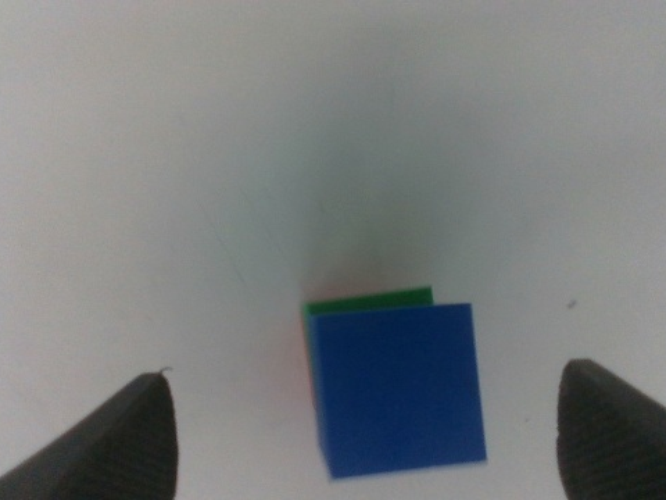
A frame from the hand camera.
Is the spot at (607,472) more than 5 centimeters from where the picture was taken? Yes
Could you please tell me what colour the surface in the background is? The surface is a pale greyish white.
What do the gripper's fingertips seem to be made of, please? They seem to be made of a rubber-like material or plastic.
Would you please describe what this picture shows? The picture looks down on a blue block with a green block partly hidden beneath it, between two dark gripper fingertips and above a plain surface.
